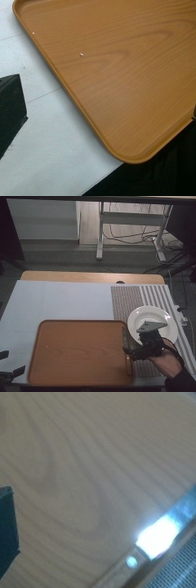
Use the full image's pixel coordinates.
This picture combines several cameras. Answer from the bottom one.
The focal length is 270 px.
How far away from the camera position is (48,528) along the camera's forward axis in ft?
0.62

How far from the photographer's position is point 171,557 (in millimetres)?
170

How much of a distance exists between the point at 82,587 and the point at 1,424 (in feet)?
0.48

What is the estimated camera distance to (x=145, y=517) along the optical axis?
184 mm

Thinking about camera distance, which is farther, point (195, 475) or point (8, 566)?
point (195, 475)

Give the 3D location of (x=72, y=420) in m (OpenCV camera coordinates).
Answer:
(-0.021, -0.057, 0.226)

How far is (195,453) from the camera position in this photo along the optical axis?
19.9 cm

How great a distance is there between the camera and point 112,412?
8.82 inches

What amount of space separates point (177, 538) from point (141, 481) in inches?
1.87

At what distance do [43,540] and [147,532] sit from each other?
69 millimetres

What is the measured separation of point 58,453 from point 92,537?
7.2 cm

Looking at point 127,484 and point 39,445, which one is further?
point 39,445

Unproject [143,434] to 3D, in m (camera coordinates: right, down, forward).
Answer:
(0.037, -0.044, 0.212)

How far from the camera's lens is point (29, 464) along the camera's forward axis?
0.21 metres

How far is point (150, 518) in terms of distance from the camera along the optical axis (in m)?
0.18

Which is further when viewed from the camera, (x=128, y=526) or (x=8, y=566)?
(x=128, y=526)

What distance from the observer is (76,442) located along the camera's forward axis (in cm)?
21.6
